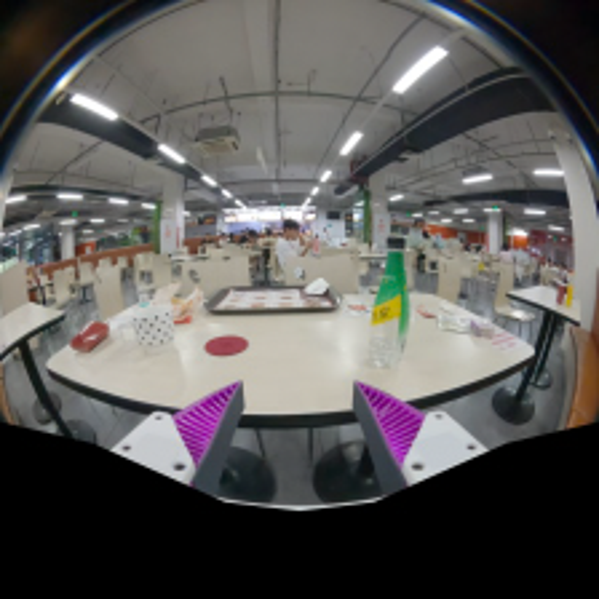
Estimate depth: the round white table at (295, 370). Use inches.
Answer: 14.3 inches
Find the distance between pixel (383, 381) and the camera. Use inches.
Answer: 12.6 inches
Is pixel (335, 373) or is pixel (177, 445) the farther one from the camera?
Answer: Pixel (335, 373)
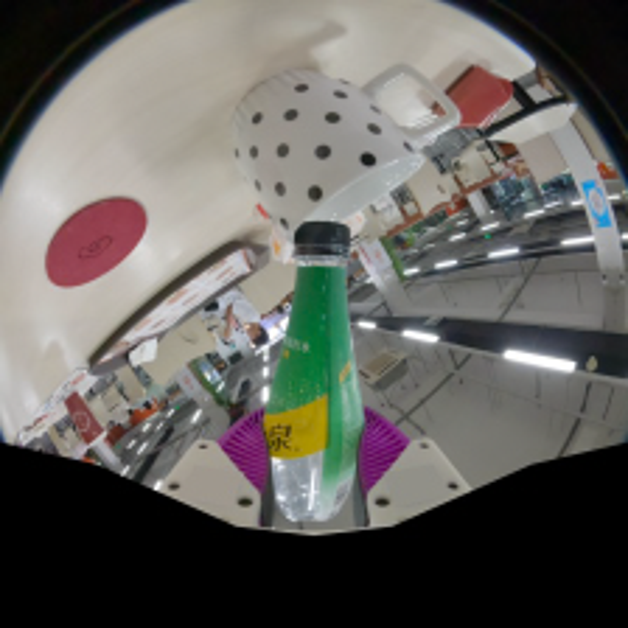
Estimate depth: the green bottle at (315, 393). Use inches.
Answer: 3.9 inches
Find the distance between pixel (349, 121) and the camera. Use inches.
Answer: 3.0 inches
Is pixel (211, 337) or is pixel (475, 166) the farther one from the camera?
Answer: Pixel (475, 166)
